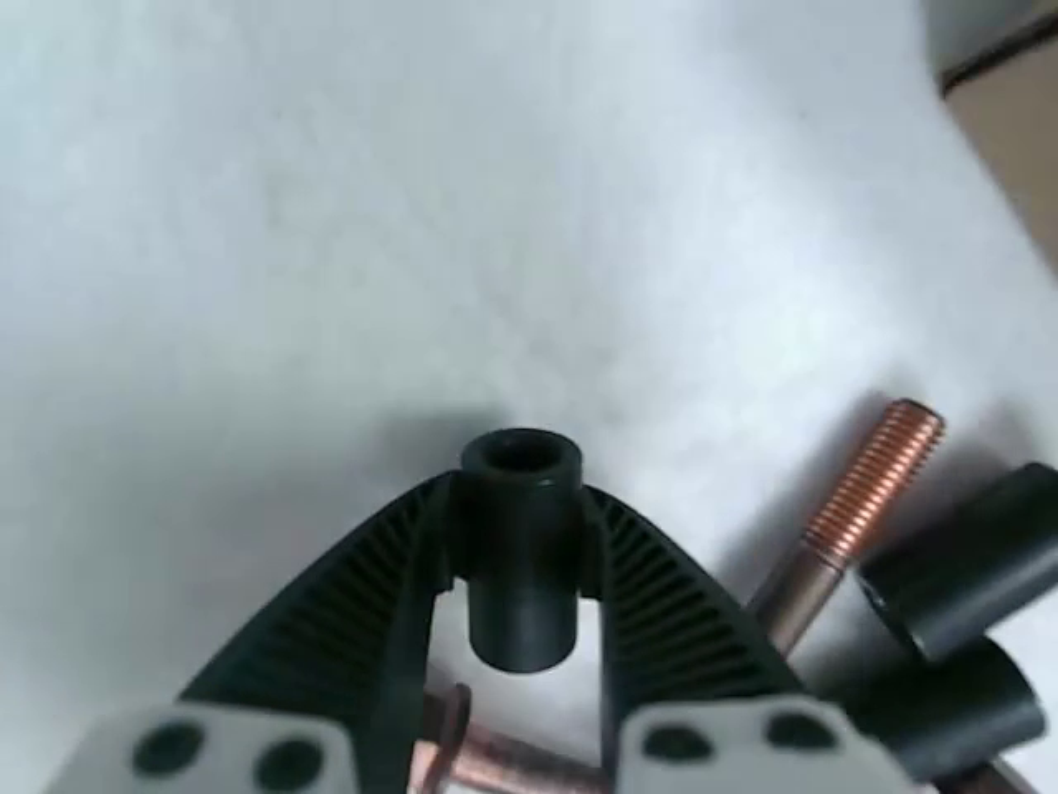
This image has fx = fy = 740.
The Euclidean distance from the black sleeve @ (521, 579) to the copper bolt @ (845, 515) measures 2in.
